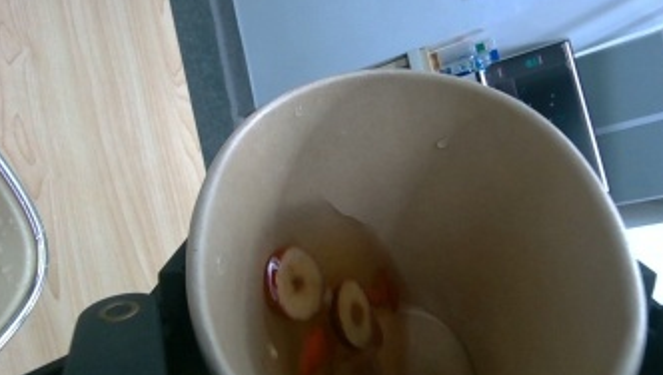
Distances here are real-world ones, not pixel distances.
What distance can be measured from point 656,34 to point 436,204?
2203 mm

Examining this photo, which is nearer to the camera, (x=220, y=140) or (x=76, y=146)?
(x=76, y=146)

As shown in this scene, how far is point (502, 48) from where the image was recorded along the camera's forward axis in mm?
1589

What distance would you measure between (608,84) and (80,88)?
2.071m

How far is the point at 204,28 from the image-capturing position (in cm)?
160.3

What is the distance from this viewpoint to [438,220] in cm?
12.4

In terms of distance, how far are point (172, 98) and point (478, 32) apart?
1.182 meters

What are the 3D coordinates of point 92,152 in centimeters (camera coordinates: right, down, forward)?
(-19.4, -2.8, 36.0)

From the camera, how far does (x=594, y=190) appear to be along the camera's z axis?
80mm

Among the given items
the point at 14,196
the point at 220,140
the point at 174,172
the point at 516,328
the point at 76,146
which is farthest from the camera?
the point at 220,140

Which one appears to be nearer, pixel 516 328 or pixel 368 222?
pixel 516 328

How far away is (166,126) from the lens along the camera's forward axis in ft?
1.463

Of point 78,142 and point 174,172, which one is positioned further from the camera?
point 174,172

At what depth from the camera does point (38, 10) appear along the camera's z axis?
349 mm

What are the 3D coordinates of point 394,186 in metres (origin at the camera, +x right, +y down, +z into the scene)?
(0.018, 0.000, 0.123)

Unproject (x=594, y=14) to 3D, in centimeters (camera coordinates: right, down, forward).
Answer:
(89.4, -58.8, 144.5)

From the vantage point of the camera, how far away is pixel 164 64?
464mm

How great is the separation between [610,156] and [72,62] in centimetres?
207.6

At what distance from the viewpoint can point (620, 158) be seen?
184.5 centimetres

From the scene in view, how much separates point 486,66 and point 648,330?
1645 mm

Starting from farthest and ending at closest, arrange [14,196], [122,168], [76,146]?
[122,168]
[76,146]
[14,196]

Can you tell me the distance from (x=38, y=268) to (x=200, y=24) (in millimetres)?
1586

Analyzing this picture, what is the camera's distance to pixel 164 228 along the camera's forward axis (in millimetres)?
409
